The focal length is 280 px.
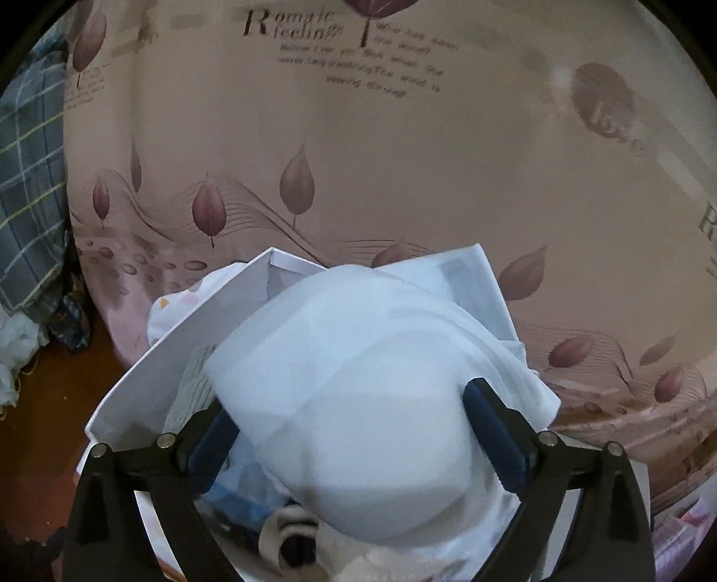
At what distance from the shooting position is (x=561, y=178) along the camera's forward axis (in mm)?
194

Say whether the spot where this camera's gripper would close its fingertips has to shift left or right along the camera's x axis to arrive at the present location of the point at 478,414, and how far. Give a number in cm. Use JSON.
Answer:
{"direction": "right", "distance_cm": 4.5}

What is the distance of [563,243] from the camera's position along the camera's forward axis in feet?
0.770

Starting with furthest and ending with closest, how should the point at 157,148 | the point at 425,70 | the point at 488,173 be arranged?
1. the point at 157,148
2. the point at 488,173
3. the point at 425,70

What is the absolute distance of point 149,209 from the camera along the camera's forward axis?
0.341 metres

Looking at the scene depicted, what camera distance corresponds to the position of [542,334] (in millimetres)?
321

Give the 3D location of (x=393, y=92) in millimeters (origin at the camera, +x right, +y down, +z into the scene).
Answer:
(34, -200, 203)

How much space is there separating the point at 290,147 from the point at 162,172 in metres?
0.218

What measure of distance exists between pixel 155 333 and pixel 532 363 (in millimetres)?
622

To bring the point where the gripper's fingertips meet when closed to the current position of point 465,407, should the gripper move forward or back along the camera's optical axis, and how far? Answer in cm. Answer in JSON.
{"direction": "back", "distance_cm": 2.8}

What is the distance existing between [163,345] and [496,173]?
0.316m

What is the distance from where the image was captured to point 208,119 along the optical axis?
0.855ft

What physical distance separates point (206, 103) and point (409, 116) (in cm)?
25.6

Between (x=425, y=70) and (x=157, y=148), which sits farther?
(x=157, y=148)

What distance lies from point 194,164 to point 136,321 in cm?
35.7

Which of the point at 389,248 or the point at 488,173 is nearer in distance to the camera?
the point at 488,173

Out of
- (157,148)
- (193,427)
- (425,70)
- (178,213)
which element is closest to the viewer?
(193,427)

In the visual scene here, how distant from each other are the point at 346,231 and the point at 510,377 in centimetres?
26.7

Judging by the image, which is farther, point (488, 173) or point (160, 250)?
point (160, 250)

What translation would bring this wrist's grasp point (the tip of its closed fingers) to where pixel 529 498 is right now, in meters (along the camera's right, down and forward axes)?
(0.042, 0.012, -0.083)

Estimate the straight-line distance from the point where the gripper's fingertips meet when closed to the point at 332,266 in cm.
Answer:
26.9

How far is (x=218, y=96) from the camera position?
0.239 m

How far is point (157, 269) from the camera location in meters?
0.415

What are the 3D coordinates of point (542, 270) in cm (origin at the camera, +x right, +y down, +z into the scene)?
(21.4, -3.9, 26.7)

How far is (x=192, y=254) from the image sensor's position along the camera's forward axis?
407 millimetres

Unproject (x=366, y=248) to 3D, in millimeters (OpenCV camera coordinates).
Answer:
(12, -69, 342)

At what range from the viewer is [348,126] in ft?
0.798
